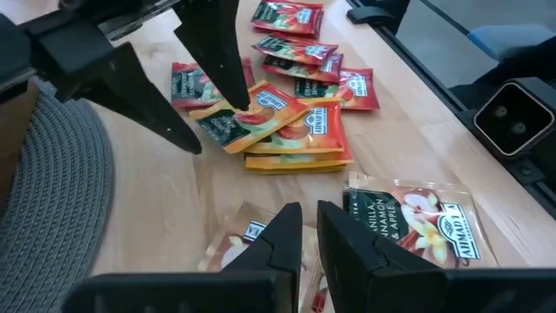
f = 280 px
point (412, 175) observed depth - 0.214 m.
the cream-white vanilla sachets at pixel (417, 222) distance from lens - 0.160 m.
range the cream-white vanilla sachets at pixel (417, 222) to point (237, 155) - 0.130 m.
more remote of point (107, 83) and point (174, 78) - Point (174, 78).
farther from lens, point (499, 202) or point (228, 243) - Point (499, 202).
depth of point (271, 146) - 0.206 m.
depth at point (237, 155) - 0.215 m.
